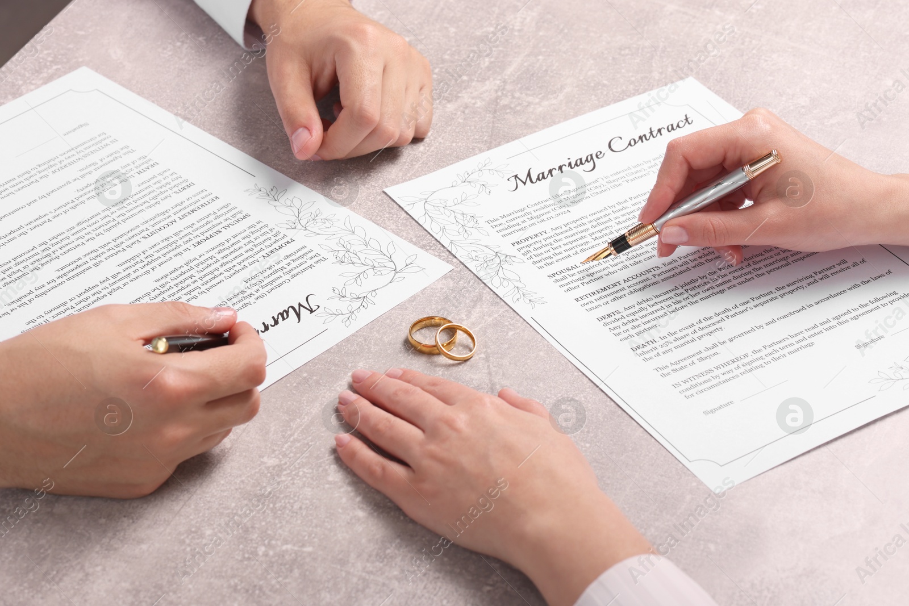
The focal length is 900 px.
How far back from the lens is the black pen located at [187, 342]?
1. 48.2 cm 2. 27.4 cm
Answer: 1
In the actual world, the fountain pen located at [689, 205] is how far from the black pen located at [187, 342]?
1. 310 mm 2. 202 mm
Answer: 1
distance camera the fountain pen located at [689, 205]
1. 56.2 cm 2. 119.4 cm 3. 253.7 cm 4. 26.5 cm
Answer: 1
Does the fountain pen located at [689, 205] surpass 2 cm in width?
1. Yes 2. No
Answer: 2
